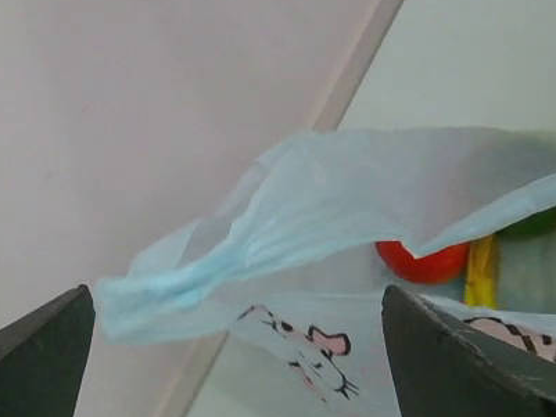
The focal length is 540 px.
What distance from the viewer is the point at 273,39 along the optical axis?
46.6 centimetres

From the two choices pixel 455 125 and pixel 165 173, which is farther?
pixel 455 125

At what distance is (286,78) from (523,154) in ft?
0.683

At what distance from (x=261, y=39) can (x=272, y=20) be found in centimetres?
2.0

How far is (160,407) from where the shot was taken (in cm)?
47.5

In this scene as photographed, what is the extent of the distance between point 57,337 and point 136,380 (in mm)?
353

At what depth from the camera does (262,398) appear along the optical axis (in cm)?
44.7

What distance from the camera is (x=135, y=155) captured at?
381mm

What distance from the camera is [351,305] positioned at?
0.770 ft

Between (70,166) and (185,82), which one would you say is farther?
(185,82)

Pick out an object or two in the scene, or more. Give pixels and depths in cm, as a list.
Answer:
- yellow banana (480, 273): 38.3 cm

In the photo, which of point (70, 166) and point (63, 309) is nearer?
point (63, 309)

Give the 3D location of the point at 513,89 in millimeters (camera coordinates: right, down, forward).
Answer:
(202, -102, 477)

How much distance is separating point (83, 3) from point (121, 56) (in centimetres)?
4.0

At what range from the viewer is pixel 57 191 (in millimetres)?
338

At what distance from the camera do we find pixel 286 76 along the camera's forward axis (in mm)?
494

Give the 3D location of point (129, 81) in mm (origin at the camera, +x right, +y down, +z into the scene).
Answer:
(-100, -87, 362)

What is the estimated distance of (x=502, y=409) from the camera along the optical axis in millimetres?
83
